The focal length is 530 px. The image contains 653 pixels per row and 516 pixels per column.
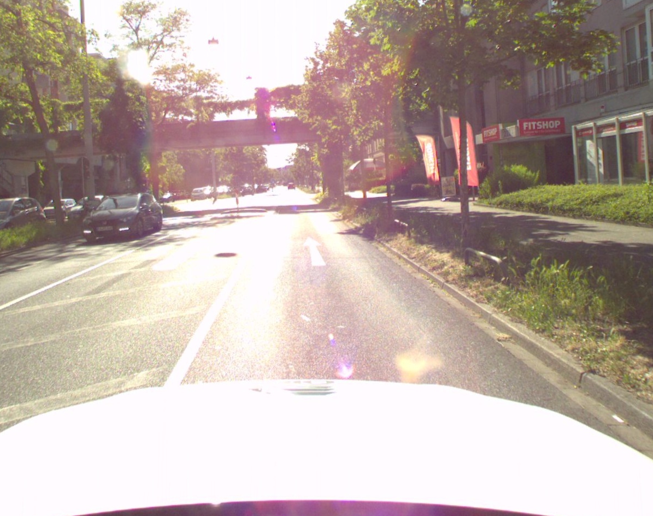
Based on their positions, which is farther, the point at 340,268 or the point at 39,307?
the point at 340,268

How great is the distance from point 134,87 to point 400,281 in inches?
1160

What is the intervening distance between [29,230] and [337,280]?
15057mm

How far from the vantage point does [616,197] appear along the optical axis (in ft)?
43.4

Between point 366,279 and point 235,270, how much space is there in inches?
96.5

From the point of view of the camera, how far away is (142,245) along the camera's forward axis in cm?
1399

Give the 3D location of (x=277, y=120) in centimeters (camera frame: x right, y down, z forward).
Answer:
(-366, -984, 3719)

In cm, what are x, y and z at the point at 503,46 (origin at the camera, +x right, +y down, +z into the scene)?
(272, -323, 805)

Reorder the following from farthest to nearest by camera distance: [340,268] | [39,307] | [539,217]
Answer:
[539,217] → [340,268] → [39,307]

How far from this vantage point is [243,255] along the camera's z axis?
11.3 meters

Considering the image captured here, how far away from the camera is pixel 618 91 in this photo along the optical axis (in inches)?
828

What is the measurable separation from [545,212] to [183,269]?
10496 millimetres

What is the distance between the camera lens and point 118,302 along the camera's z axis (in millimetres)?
6981

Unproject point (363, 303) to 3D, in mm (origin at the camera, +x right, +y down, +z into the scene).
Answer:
(434, 533, 6841)

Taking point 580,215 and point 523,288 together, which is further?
point 580,215

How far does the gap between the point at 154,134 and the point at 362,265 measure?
2780 centimetres

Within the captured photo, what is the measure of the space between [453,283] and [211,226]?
518 inches

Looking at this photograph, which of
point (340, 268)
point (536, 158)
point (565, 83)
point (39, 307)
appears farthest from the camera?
point (536, 158)

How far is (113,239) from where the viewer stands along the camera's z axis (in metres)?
16.7

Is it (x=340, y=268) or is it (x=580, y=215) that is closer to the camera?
(x=340, y=268)

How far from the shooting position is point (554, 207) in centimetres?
1474

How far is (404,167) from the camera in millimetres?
71250

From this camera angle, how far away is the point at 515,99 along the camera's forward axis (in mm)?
28319
